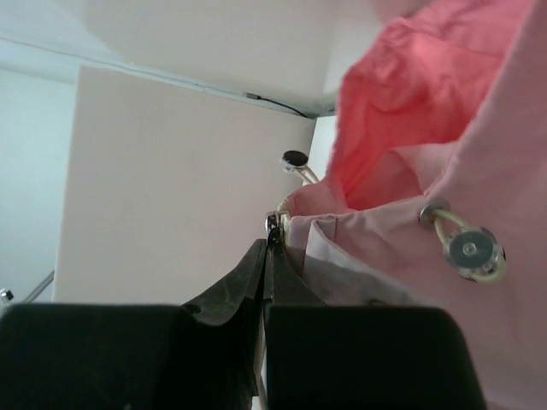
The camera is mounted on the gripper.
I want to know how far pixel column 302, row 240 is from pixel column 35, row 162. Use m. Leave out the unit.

1.47

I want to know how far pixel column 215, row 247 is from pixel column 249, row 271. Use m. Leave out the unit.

0.80

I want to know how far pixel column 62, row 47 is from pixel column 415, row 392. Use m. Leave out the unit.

0.93

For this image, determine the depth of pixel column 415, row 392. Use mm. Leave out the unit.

28

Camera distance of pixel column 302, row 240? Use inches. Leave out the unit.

5

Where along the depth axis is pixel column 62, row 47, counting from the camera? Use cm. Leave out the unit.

73

